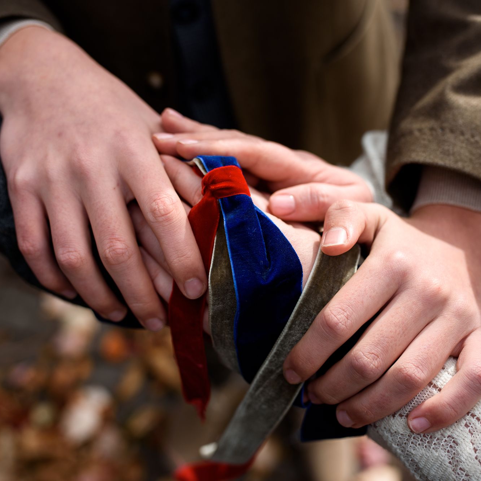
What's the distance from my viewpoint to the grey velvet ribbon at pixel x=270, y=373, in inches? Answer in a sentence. From the lens, the grey velvet ribbon at pixel x=270, y=373 is about 13.6 inches away.
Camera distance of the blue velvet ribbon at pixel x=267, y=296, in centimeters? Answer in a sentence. The depth of the blue velvet ribbon at pixel x=267, y=296 is 32.8 centimeters.
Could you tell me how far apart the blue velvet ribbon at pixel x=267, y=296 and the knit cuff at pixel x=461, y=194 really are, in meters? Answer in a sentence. The straight-line distance between the blue velvet ribbon at pixel x=267, y=296 and the knit cuff at pixel x=461, y=194 is 0.157 meters.
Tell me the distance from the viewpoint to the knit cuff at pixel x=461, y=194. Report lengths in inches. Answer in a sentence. Relative to the camera, the knit cuff at pixel x=461, y=194 sits at a depth of 15.2 inches.
